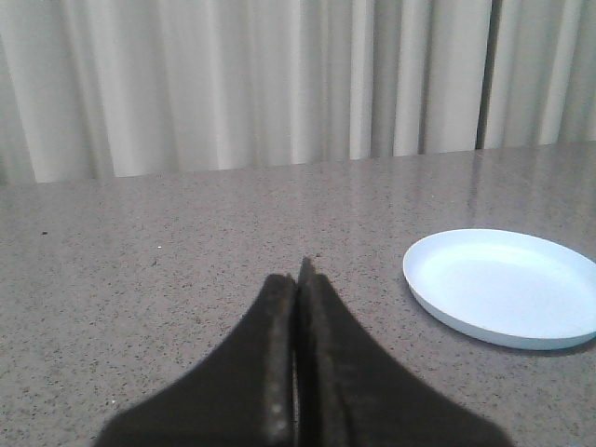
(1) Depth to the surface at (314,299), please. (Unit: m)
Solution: Approx. 0.103 meters.
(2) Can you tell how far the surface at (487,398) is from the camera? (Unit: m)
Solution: Approx. 0.320 meters.
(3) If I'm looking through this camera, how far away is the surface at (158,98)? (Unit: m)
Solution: Approx. 0.763 meters.
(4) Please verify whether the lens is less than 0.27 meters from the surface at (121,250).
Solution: Nope.
